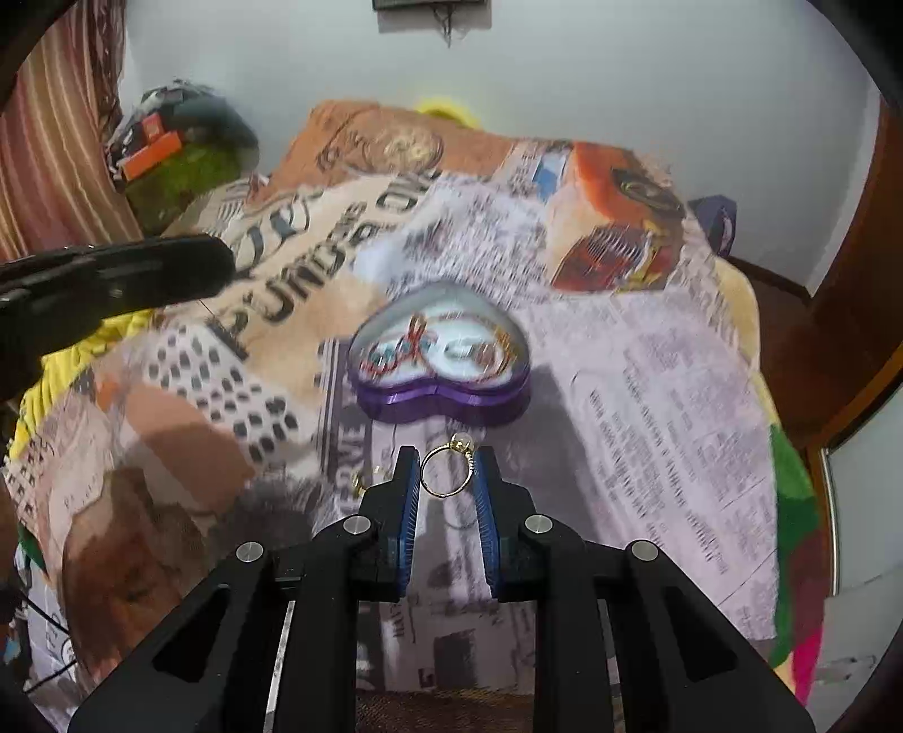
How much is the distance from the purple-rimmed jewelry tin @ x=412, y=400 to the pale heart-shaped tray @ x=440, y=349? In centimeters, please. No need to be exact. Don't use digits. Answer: four centimetres
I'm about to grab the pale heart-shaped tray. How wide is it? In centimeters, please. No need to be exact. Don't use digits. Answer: ten centimetres
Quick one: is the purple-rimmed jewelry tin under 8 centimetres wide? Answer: no
